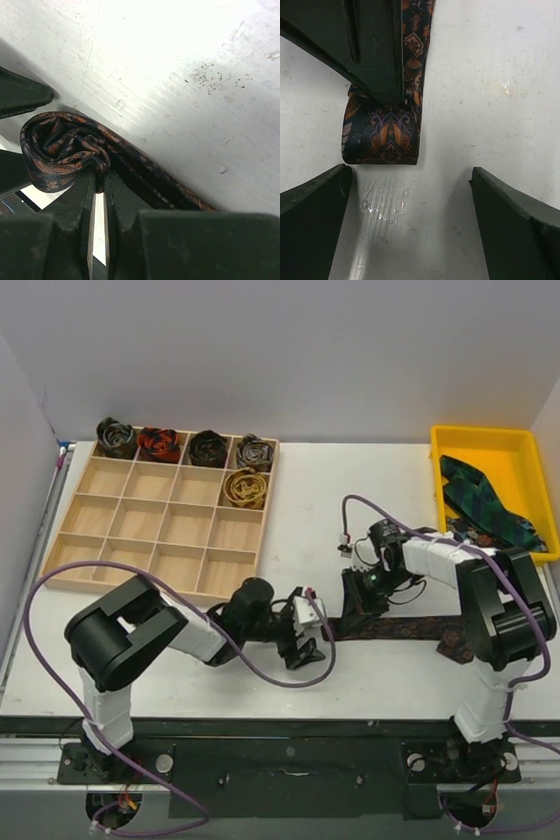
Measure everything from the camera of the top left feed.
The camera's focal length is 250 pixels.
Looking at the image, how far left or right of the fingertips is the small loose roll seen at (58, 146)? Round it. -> That's 0.02 metres to the left.
